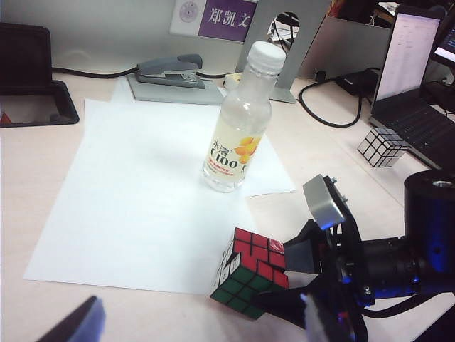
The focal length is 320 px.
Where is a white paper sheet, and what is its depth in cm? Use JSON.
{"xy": [142, 185], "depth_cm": 42.4}
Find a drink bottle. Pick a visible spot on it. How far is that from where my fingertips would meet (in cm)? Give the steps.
Where the fingertips would meet: pixel (202, 301), depth ~ 9.5 cm
Drink bottle: pixel (239, 135), depth ~ 39.9 cm
Forward = object depth - fingertip depth = 39.9 - 9.5 = 30.4 cm
Right of the fingertips ~ 1.6 cm
Down from the fingertips ~ -8.3 cm
Straight-line distance = sqrt(forward**2 + right**2 + down**2) = sqrt(30.4**2 + 1.6**2 + (-8.3)**2) = 31.6 cm
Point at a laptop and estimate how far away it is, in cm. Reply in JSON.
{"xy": [419, 85], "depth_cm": 98.3}
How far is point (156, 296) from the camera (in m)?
0.325
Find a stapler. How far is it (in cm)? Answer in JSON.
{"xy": [170, 68], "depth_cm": 60.9}
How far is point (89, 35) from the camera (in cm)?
54.3
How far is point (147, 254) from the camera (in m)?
0.354
